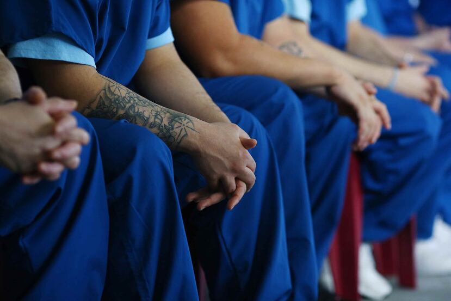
Find the distance between the short sleeve cuff at (49,50) and the camera. Measure in cm. Format: JSON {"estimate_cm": 168}
The surface at (75,42) or the surface at (152,86): which one is farther away from the camera? Format: JSON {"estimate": "surface at (152,86)"}
Let me know the depth of the surface at (167,86). Measure in cm. Format: JSON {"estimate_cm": 195}
Give the depth of the surface at (218,223) relative to the camera. Measure in cm. Format: JSON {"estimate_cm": 181}
What's the as-the-crow-flies distance from the short sleeve cuff at (49,50) to the surface at (75,42)? Measure in cm. Format: JSON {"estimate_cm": 5}
how far is the surface at (218,223) from the surface at (167,86) in real life
Measure in cm. Format: JSON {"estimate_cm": 34}
